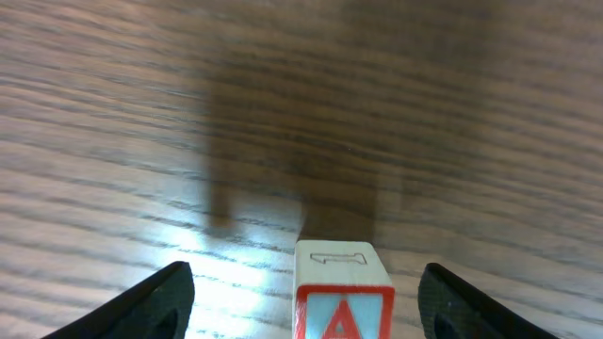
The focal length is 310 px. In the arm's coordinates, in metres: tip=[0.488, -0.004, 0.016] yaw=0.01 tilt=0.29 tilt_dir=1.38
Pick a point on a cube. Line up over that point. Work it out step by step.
Cube: pixel (344, 291)
Where the gripper would land: (300, 277)
Error right in the image ≈ 0.012 m
Error up in the image ≈ 0.000 m
Image right, in the arm's axes = (cos(yaw), sin(yaw)) = (cos(0.01), sin(0.01)) = (1.000, 0.010)
Image up, in the arm's axes = (-sin(yaw), cos(yaw)) = (-0.010, 1.000)
Move = error right * image right + error up * image up = 0.012 * (1.000, 0.010) + 0.000 * (-0.010, 1.000) = (0.012, 0.000) m
Goal = tip + move = (0.488, -0.004) + (0.012, 0.000) = (0.500, -0.004) m
Distance to move = sqrt(0.012^2 + 0.000^2) = 0.012 m
Lined up before the move (within 0.02 m)? 0.012 < 0.02, so yes
